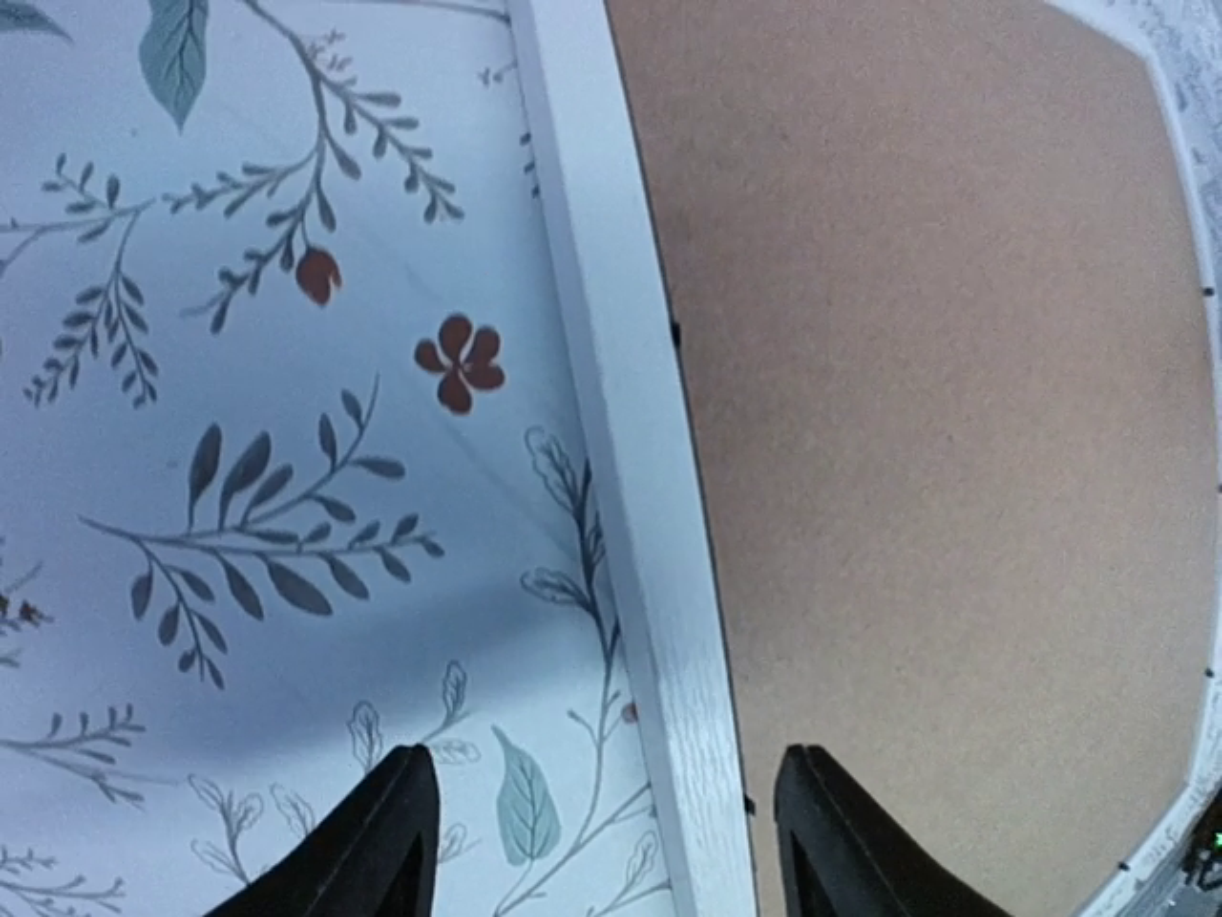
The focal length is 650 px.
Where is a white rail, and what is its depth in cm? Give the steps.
Location: (623, 440)
Opposite edges: (593, 466), (691, 448)
Span in pixels = √((691 - 593)² + (466 - 448)²) = 100 px
Actual span ≈ 2.0 cm
Distance = focal length × actual span / span in pixels = 650 × 2.0 / 100 = 13.0 cm
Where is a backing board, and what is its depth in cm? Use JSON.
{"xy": [917, 384], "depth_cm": 14.2}
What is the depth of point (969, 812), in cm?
15.9
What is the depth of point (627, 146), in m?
0.125
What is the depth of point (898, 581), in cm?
14.1
